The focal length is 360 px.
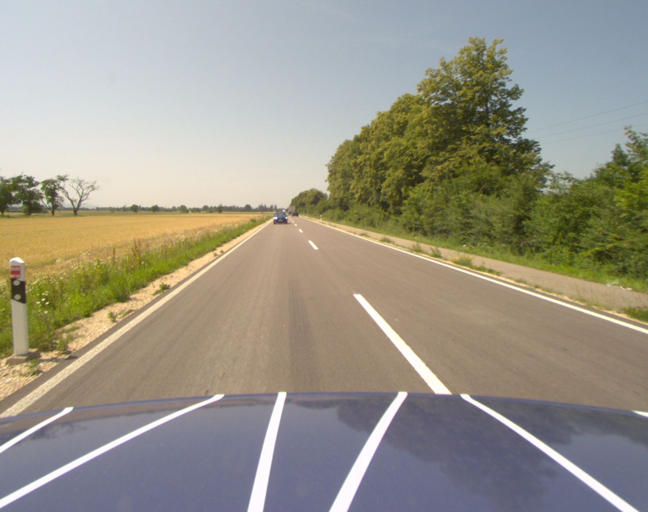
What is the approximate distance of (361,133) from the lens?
151ft

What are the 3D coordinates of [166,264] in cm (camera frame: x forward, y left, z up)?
(1182, 548, -30)

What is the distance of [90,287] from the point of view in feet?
25.8

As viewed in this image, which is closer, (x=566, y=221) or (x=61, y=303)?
(x=61, y=303)

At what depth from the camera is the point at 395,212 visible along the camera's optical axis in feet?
114

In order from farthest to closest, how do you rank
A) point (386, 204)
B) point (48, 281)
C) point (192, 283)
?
point (386, 204), point (48, 281), point (192, 283)

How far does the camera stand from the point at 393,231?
30.3 m

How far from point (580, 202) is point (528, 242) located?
7.88ft

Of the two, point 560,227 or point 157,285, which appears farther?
point 560,227

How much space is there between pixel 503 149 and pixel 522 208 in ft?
36.3

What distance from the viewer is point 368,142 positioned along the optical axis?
4592cm

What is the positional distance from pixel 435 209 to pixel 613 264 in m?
11.4

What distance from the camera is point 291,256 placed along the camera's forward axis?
12.9m

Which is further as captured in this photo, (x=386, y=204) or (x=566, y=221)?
(x=386, y=204)

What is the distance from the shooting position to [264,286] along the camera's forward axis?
8.10 metres

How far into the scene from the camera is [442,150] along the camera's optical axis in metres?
27.4

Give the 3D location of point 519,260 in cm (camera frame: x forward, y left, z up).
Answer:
(1485, -744, -9)

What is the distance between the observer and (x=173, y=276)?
9.71 meters

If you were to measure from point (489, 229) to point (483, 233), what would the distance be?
396mm

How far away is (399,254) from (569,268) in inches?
205

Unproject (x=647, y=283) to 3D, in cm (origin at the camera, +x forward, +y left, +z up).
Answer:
(999, -793, -61)

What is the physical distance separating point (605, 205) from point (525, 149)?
16190 millimetres

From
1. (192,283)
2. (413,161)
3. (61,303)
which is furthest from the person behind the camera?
(413,161)
